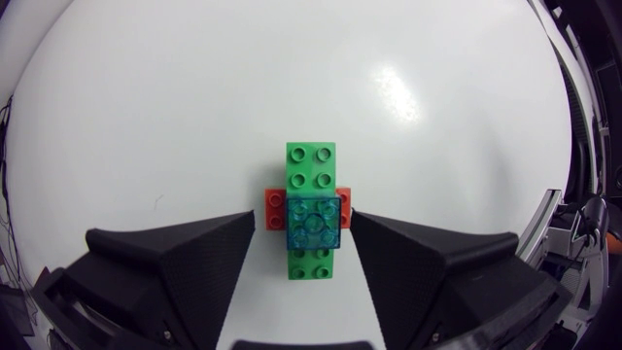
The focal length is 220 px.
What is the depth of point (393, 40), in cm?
20.0
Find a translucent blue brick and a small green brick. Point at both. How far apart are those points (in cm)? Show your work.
Translucent blue brick: at (314, 213), depth ≈ 11.1 cm
Small green brick: at (309, 262), depth ≈ 13.5 cm
Gap across the image ≈ 4.1 cm
Depth gap = 13.5 − 11.1 = 2.4 cm
Distance = √(gap across the image² + depth gap²) = √(4.1² + 2.4²) = 4.8 cm
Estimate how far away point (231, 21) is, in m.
0.192
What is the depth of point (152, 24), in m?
0.187
